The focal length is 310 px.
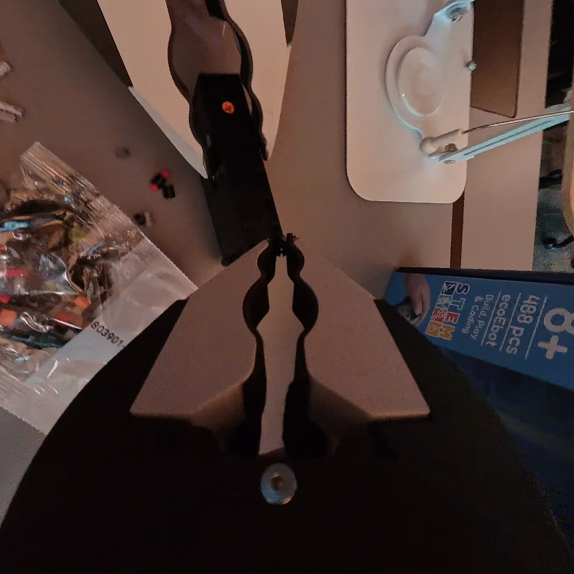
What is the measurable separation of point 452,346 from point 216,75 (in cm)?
23.9

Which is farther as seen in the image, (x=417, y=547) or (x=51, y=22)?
(x=51, y=22)

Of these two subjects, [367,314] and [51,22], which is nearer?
[367,314]

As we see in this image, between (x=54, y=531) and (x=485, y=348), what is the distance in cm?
23.6

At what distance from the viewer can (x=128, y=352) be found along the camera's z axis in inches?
3.04

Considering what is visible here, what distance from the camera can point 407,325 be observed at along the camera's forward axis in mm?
87

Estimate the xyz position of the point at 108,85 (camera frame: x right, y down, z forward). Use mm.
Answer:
(-114, -129, 188)

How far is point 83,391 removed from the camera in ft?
0.224

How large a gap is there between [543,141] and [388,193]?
6.749 ft

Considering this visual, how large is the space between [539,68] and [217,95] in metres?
0.467

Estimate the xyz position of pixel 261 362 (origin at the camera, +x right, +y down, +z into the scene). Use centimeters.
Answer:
(-0.7, 2.0, 8.6)

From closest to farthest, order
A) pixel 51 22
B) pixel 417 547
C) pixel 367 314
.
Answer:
1. pixel 417 547
2. pixel 367 314
3. pixel 51 22

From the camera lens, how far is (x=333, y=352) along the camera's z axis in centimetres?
7.9

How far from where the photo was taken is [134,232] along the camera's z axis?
19.8 centimetres

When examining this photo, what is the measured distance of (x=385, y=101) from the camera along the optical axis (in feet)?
0.935

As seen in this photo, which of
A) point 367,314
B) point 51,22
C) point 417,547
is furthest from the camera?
point 51,22

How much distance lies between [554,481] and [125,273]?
264 millimetres

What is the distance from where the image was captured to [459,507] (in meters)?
0.049

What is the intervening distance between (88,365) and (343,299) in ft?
0.591

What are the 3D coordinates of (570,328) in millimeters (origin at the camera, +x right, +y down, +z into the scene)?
(159, 23, 177)

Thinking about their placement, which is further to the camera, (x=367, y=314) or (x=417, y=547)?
(x=367, y=314)

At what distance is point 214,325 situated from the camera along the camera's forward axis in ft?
0.281

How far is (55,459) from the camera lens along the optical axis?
57mm
